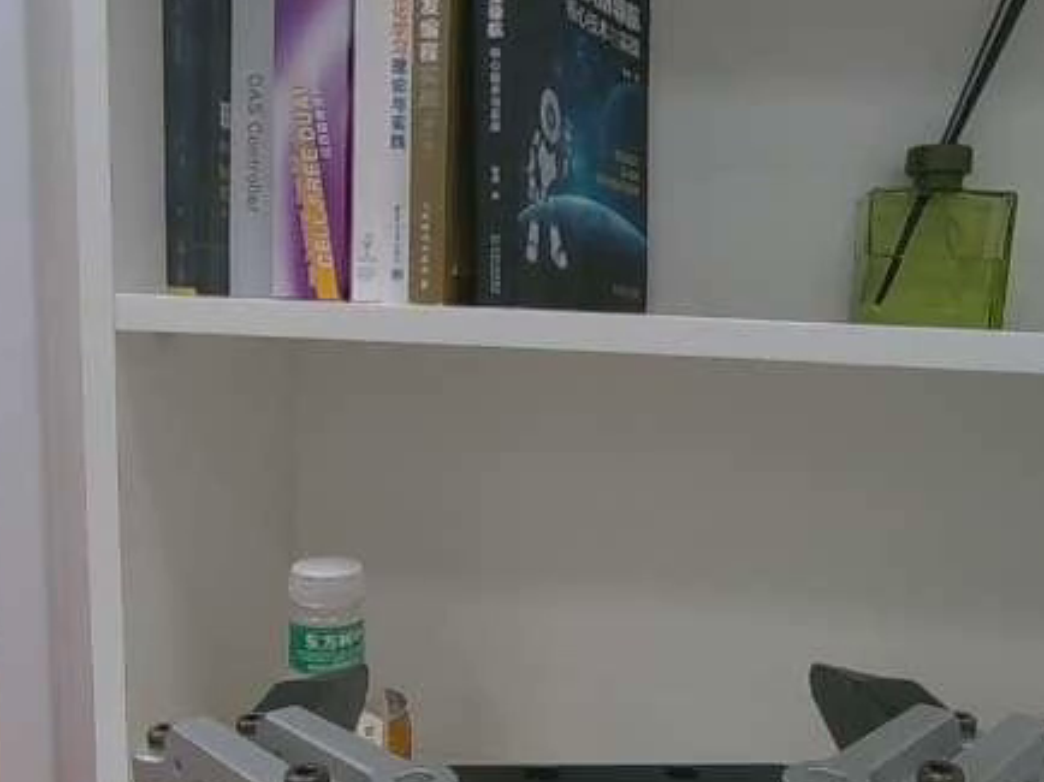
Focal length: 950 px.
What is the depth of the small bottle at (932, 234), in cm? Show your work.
Actual size ≈ 9.0 cm
Endpoints: (862, 230), (1011, 240)
Apparent size = sqrt((1011 - 862)^2 + (240 - 230)^2) = 149 px
Distance from the camera = focal length * actual size / apparent size = 950 * 9.0 / 149 = 57.4 cm
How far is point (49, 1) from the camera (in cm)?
66.8
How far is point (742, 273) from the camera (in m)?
0.632
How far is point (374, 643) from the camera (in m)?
0.676
